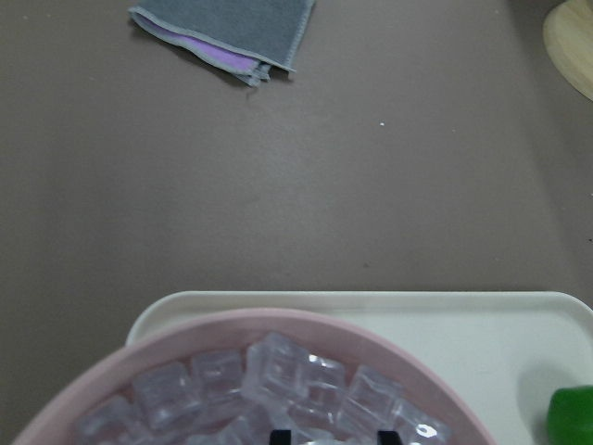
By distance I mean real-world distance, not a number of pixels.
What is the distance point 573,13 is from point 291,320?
453 millimetres

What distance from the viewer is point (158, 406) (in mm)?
172

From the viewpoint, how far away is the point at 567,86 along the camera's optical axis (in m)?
0.405

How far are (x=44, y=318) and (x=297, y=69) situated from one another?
0.851 ft

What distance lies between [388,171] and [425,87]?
0.099m

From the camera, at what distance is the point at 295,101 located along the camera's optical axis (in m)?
0.343

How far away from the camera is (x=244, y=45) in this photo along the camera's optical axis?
1.139ft

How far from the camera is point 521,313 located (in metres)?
0.295

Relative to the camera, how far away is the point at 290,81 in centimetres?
35.1

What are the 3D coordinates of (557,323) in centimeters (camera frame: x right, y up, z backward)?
(18.0, -7.1, -29.6)

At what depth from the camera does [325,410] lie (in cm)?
18.2

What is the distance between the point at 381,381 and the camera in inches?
7.17

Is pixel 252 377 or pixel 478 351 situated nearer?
pixel 252 377

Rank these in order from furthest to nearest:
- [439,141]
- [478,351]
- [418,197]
[439,141] → [418,197] → [478,351]

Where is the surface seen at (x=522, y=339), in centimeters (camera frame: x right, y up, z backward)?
(15.0, -7.9, -28.7)

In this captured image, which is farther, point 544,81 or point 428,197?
point 544,81

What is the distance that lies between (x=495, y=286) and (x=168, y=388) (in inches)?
9.14

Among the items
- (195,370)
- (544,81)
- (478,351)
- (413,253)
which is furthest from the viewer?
(544,81)

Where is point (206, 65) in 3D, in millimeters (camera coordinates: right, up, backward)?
(-73, 125, -343)

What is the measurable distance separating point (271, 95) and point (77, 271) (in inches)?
7.49

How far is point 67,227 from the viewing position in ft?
0.887

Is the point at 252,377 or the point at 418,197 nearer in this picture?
the point at 252,377

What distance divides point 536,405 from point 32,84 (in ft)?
1.333
